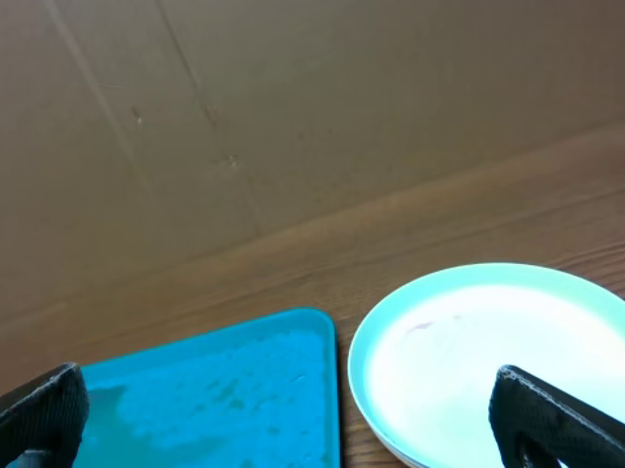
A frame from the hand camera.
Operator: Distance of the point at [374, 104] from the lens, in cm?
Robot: ~57.0 cm
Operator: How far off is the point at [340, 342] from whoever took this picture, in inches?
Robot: ~15.1 in
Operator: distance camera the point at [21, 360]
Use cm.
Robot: ~58.1 cm
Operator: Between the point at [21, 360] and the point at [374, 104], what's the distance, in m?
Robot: ~0.616 m
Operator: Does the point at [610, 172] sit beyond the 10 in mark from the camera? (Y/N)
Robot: Y
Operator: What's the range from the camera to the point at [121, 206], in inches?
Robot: ~25.7 in
